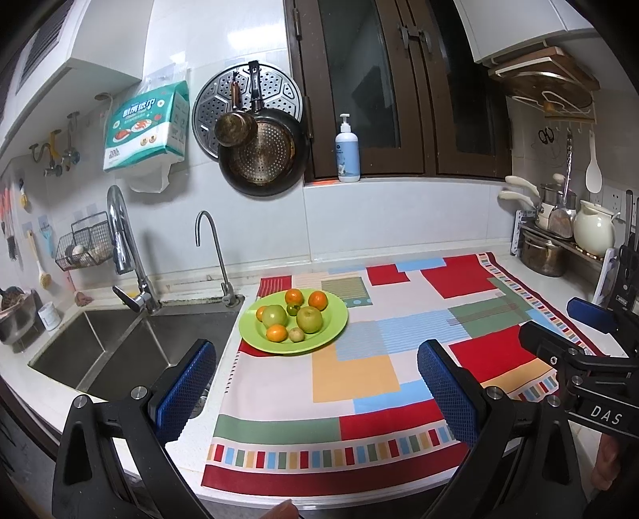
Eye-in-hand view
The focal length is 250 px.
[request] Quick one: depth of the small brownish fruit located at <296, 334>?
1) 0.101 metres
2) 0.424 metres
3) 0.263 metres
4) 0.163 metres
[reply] 2)
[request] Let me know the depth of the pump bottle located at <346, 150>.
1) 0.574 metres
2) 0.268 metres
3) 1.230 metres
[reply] 1)
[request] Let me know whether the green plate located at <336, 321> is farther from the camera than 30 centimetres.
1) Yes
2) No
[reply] 1)
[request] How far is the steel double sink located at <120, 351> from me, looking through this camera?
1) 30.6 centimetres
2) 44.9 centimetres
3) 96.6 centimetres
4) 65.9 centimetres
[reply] 2)
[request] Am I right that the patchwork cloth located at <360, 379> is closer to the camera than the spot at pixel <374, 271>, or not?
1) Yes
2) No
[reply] 1)
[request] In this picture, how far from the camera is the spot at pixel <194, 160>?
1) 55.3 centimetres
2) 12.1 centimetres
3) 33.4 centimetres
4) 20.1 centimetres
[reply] 1)
